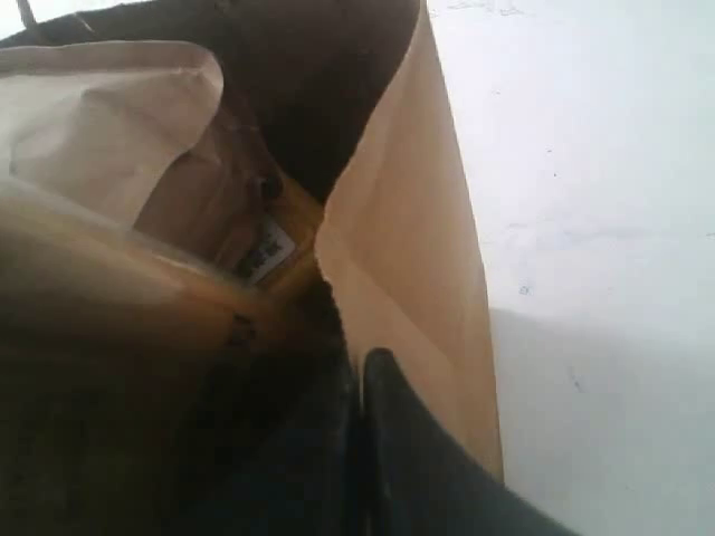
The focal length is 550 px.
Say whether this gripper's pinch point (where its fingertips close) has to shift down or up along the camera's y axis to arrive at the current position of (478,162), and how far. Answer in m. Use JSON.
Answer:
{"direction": "up", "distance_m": 0.097}

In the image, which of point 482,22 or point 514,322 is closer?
point 514,322

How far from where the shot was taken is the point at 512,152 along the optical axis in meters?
0.438

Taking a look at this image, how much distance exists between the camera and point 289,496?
0.067m

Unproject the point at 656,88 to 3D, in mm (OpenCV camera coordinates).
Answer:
(234, -121, 435)

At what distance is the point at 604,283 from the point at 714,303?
6.3 centimetres

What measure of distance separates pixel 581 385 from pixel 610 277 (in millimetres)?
78

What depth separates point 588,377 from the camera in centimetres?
34.6

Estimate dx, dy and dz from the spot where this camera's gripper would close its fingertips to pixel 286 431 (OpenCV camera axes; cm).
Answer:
(-1.0, -0.3, -3.6)

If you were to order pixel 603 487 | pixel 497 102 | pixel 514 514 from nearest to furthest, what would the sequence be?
pixel 514 514 < pixel 603 487 < pixel 497 102

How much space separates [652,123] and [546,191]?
0.318 feet

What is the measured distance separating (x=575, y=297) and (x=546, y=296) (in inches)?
0.72

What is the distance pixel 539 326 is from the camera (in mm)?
368

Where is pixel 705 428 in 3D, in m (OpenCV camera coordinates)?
(0.200, 0.106, 0.319)

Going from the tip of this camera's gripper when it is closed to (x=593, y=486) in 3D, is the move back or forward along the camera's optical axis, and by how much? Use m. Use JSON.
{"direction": "forward", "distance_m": 0.198}

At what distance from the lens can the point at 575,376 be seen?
348 mm

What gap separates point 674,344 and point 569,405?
7.6cm

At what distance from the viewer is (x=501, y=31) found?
0.504 m

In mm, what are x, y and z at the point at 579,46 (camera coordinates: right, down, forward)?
(190, -168, 473)

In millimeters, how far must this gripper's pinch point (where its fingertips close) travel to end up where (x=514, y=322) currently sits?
276

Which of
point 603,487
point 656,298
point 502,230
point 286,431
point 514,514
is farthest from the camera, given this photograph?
point 502,230

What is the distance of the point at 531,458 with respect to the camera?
332mm

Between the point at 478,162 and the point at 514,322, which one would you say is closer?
the point at 514,322

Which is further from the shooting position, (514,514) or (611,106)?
(611,106)

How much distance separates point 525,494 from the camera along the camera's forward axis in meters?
0.324

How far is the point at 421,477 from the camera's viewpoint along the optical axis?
72 mm

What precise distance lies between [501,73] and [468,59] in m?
0.034
